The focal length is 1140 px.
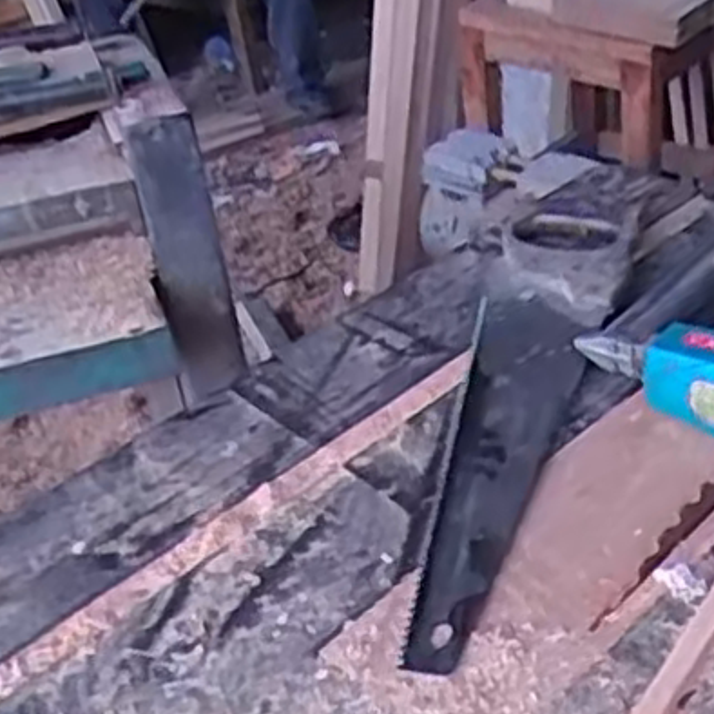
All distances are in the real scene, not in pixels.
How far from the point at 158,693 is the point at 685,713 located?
29.2cm

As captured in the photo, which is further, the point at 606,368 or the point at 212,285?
the point at 212,285

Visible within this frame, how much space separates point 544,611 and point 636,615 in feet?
0.176

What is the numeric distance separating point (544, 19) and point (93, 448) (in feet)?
3.876

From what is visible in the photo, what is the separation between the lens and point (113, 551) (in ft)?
2.502

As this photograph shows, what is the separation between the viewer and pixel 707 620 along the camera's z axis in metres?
0.612

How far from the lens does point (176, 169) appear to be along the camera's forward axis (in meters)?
1.339

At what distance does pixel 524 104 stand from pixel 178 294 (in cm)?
128.5

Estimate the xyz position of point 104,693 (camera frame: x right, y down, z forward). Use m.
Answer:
(-0.141, 0.190, 0.661)

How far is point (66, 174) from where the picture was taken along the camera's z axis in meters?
1.427

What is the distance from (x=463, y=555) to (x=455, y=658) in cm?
8.1

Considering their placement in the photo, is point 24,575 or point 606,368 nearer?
point 24,575

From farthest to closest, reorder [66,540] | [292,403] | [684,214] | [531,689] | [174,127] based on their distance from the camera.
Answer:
[174,127] → [684,214] → [292,403] → [66,540] → [531,689]

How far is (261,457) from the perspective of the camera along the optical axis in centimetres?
82.5

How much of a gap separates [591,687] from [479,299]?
0.413 meters

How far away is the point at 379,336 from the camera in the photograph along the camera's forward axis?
3.054 feet

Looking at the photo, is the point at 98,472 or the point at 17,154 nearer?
the point at 98,472

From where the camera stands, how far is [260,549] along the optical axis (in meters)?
0.741

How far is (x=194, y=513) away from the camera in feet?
2.574

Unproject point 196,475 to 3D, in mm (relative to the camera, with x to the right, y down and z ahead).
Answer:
(-111, 84, 819)

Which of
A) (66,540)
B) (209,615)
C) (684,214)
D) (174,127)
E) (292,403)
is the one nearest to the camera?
(209,615)

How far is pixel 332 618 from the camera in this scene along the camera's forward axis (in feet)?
2.235

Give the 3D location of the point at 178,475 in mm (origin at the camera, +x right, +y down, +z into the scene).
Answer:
(-123, 84, 818)
